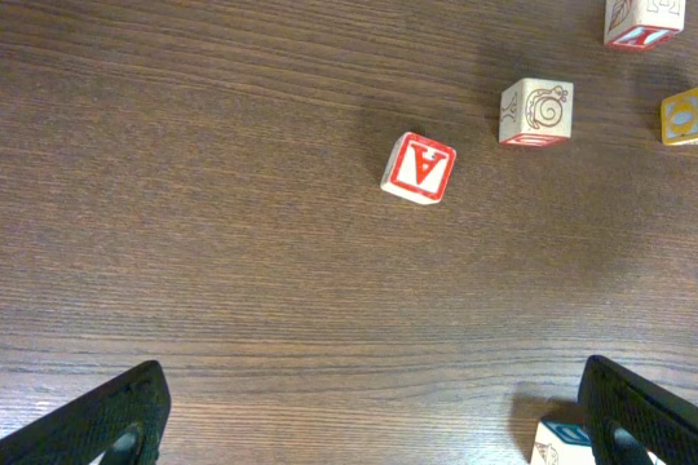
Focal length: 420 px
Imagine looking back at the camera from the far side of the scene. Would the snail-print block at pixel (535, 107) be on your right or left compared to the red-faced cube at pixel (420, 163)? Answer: left
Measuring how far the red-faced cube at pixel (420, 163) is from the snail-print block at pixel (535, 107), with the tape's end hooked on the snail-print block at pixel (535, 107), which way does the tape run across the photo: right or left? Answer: left
